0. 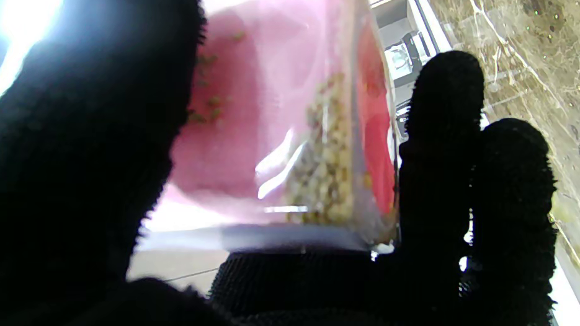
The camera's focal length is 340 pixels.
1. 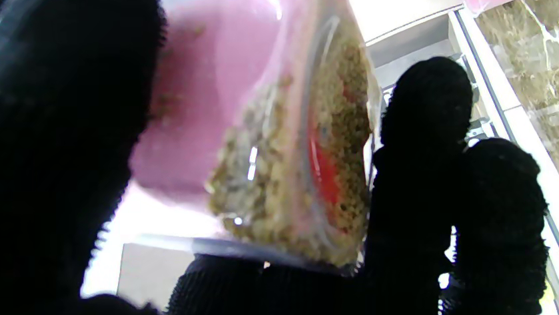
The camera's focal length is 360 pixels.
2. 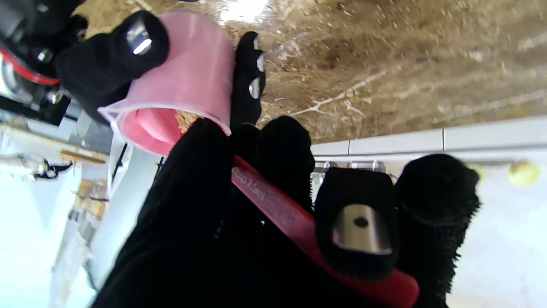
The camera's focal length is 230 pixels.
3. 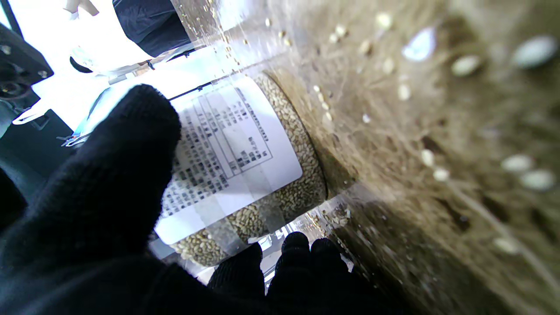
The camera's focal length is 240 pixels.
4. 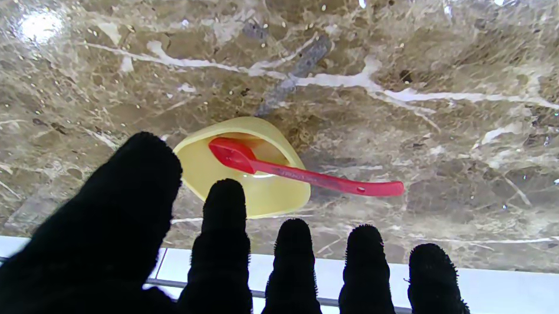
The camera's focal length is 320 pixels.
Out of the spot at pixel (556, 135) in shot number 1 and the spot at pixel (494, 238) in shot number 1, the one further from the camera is the spot at pixel (556, 135) in shot number 1.
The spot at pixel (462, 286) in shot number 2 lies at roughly 0.432 m from the camera.
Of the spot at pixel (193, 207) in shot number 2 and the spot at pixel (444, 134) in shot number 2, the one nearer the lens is the spot at pixel (193, 207) in shot number 2.
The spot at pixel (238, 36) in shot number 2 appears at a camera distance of 0.313 m.
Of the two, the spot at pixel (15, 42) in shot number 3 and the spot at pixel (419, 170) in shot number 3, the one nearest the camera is the spot at pixel (419, 170) in shot number 3.
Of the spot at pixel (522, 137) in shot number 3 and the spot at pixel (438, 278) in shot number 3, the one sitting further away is the spot at pixel (438, 278) in shot number 3.
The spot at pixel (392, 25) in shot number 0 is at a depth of 0.838 m.
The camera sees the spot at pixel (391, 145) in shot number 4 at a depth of 0.249 m.
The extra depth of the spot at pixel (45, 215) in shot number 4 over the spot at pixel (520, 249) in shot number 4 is 0.104 m.
